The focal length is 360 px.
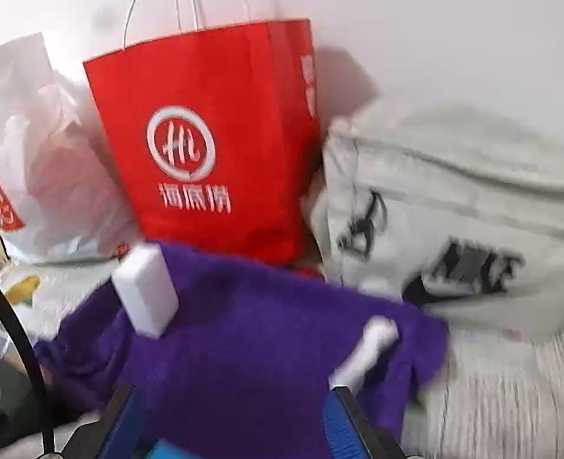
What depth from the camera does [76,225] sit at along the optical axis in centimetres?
42.8

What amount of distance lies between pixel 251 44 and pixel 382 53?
0.168 m

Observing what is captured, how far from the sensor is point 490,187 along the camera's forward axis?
29.2 centimetres

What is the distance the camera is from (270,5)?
1.215 feet

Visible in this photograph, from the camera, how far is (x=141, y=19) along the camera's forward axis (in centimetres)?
40.8

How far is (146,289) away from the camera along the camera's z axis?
319mm

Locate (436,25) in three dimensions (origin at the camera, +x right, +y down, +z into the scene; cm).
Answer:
(17.8, -23.6, 33.5)

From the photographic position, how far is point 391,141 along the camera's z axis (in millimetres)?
308

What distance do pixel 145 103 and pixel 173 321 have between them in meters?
0.237

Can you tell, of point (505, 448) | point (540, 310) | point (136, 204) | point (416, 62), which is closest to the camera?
point (505, 448)

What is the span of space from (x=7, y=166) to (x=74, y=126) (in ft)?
0.389

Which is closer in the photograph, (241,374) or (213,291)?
(241,374)

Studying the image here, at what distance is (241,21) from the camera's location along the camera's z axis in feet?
1.274

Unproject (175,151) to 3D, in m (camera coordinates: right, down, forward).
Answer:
(-0.112, -0.087, 0.376)

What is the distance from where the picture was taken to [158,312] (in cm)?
34.1

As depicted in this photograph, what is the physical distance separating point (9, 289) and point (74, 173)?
0.220 metres

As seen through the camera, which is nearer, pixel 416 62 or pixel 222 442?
pixel 222 442

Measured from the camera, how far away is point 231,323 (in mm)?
359

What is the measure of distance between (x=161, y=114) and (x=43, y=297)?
302 mm

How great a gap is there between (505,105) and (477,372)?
0.987 feet

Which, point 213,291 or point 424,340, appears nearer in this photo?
point 424,340

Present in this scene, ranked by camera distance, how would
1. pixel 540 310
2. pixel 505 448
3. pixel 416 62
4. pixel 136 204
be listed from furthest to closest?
1. pixel 136 204
2. pixel 416 62
3. pixel 540 310
4. pixel 505 448

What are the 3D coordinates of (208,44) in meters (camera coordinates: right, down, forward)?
(-0.060, -0.173, 0.299)
